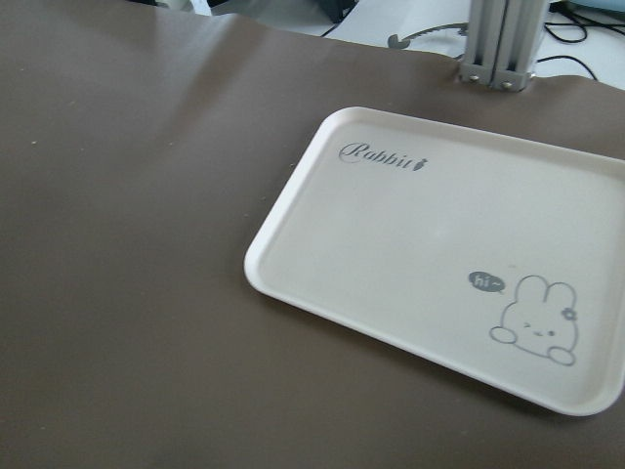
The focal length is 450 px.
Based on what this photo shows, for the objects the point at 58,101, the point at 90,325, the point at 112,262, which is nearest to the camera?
the point at 90,325

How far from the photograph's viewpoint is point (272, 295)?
0.405 metres

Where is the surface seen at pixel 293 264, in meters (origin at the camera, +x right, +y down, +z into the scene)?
(-0.019, 0.029, 0.421)

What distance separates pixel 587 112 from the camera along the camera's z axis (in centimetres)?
43.6

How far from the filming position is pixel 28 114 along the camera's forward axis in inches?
24.00

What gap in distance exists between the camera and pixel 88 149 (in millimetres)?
553

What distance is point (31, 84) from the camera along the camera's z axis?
0.642 metres

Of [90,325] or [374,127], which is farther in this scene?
[374,127]

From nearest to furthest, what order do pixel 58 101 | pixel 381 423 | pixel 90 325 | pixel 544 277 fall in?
pixel 381 423 < pixel 544 277 < pixel 90 325 < pixel 58 101

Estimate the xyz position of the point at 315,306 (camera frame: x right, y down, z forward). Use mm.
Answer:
(2, 64, 396)

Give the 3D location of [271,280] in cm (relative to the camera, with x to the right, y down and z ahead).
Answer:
(-3.8, 4.4, 41.7)

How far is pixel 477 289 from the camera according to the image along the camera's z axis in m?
0.375

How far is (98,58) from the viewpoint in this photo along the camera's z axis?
642 millimetres

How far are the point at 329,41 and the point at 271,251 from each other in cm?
29.0

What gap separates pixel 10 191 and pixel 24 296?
157 millimetres

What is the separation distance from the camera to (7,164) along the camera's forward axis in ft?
1.869

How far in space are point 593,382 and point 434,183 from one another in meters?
0.208

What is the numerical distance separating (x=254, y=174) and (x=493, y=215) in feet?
0.795

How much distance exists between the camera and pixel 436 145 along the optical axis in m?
0.451

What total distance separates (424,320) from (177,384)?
21.7cm

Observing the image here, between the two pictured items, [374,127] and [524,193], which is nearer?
[524,193]

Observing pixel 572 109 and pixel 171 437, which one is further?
pixel 572 109

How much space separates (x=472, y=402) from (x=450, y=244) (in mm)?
131
